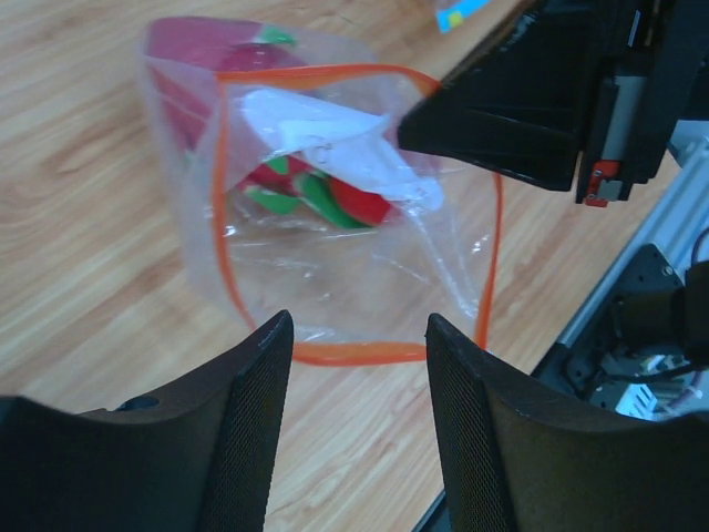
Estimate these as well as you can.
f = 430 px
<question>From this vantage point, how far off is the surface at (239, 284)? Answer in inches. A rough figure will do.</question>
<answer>12 in</answer>
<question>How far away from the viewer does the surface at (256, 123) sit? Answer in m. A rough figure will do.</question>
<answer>0.18 m</answer>
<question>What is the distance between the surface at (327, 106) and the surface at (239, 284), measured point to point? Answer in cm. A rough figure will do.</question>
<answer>16 cm</answer>
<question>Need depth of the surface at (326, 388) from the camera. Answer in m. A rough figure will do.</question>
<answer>0.32 m</answer>
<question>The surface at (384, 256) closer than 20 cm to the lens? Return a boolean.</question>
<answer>false</answer>
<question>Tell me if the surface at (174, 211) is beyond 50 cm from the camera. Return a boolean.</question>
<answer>false</answer>
